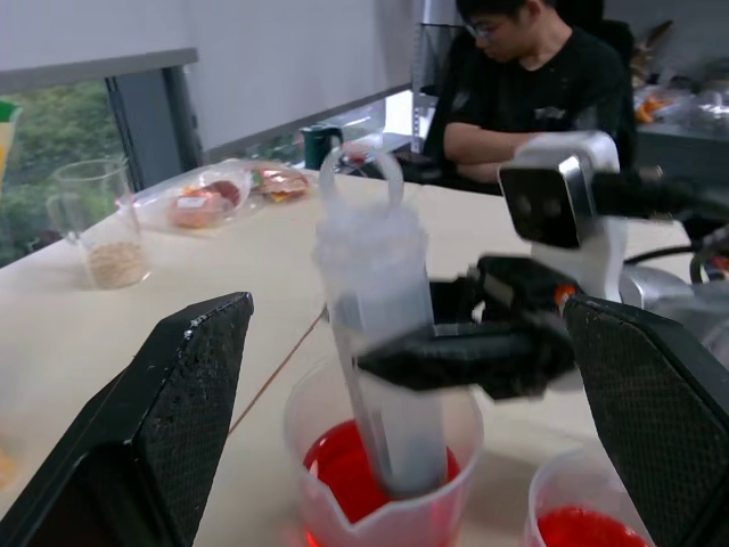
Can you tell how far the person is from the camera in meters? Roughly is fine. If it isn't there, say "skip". Maybe 1.09 metres.
